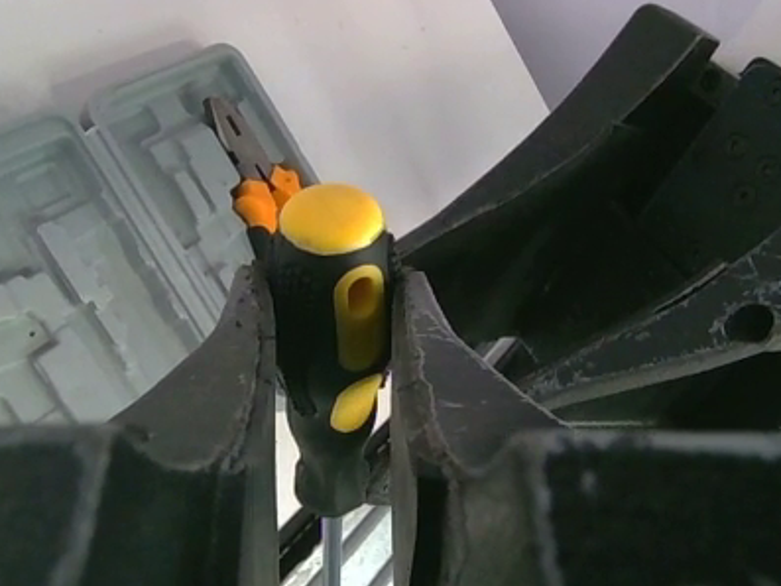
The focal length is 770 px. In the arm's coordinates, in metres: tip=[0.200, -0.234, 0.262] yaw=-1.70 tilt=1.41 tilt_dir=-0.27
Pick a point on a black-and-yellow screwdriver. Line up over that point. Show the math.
Black-and-yellow screwdriver: at (321, 242)
Where the gripper would land: (340, 289)
Offset right in the picture ≈ -0.020 m
Offset up in the picture ≈ -0.002 m
Picture right, in the arm's axes = (cos(yaw), sin(yaw)) = (cos(-1.70), sin(-1.70)) = (-0.129, -0.992)
Picture up, in the arm's axes = (-sin(yaw), cos(yaw)) = (0.992, -0.129)
Move = offset right × picture right + offset up × picture up = -0.020 × (-0.129, -0.992) + (-0.002) × (0.992, -0.129) = (0.001, 0.020) m
Goal = tip + move = (0.200, -0.234) + (0.001, 0.020) = (0.201, -0.214) m
Length of the move = √(0.001² + 0.020²) = 0.02002 m
Lined up already (within 0.02 m)? 0.02002 ≥ 0.02, so no
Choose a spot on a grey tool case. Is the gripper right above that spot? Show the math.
Grey tool case: at (46, 262)
Where the gripper would land: (340, 289)
Offset right in the picture ≈ 0.024 m, after correcting for the viewing angle (in raw pixels, the point is left of the landing spot)
Offset up in the picture ≈ 0.090 m
Picture right, in the arm's axes = (cos(yaw), sin(yaw)) = (cos(-1.70), sin(-1.70)) = (-0.129, -0.992)
Picture up, in the arm's axes = (-sin(yaw), cos(yaw)) = (0.992, -0.129)
Move = offset right × picture right + offset up × picture up = 0.024 × (-0.129, -0.992) + 0.090 × (0.992, -0.129) = (0.086, -0.035) m
Goal = tip + move = (0.200, -0.234) + (0.086, -0.035) = (0.286, -0.269) m
Length of the move = √(0.086² + (-0.035)²) = 0.093 m
Lined up (within 0.02 m)? 0.093 ≥ 0.02, so no
